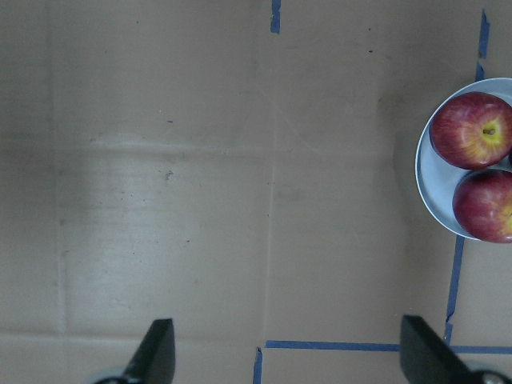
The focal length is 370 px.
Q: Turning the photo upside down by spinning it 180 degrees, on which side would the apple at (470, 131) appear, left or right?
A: Left
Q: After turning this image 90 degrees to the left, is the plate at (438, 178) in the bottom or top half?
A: Top
